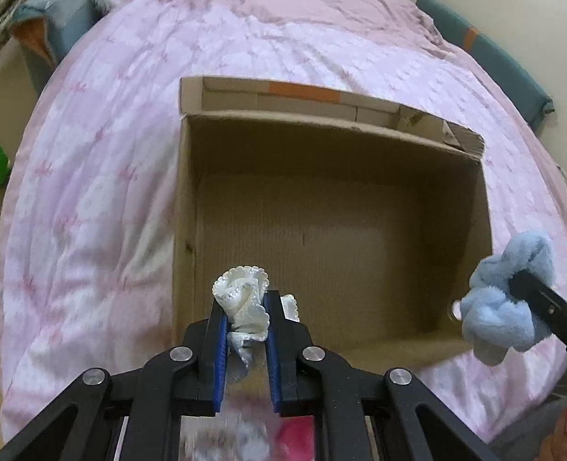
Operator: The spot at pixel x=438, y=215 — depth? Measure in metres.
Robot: ~0.308 metres
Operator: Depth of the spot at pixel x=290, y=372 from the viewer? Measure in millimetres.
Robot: ~74 millimetres
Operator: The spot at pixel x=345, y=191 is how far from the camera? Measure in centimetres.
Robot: ~30.8 centimetres
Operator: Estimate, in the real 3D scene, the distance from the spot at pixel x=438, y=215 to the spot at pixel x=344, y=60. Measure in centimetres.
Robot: ~46.5 centimetres
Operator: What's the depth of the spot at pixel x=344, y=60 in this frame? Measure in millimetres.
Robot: ~578 millimetres
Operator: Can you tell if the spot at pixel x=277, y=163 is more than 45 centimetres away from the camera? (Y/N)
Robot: N
